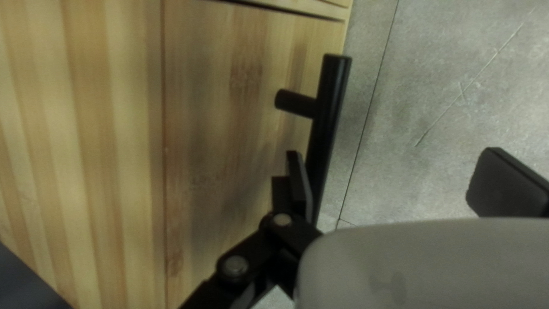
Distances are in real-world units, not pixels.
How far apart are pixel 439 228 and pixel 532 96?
0.138 m

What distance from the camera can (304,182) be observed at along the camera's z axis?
0.128 meters

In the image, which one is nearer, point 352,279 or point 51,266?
point 352,279

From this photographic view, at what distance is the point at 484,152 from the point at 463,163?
5.9 centimetres

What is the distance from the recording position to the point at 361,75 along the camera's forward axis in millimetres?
207

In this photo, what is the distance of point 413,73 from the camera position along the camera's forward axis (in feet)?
0.626

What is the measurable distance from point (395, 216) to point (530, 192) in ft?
0.378

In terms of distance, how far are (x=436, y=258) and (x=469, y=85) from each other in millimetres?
145

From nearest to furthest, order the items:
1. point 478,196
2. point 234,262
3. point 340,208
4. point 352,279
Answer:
1. point 352,279
2. point 234,262
3. point 478,196
4. point 340,208

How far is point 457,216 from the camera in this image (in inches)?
7.96

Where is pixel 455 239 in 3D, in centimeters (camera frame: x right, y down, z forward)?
(4.6, 2.1, 7.7)

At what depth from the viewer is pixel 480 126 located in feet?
0.593

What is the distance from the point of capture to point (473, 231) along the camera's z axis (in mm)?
79

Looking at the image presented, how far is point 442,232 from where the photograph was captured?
7.9cm

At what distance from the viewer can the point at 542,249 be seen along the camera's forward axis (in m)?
0.072

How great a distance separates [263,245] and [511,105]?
162 mm

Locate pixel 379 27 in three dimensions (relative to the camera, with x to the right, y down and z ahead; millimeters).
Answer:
(67, -81, 193)

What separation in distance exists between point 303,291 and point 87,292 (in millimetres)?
130

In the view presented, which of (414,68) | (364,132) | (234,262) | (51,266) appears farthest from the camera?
(364,132)

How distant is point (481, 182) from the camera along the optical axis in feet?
0.461

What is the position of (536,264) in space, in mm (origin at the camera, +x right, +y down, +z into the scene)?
(59, 24, 69)

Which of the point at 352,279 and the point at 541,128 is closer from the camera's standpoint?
the point at 352,279
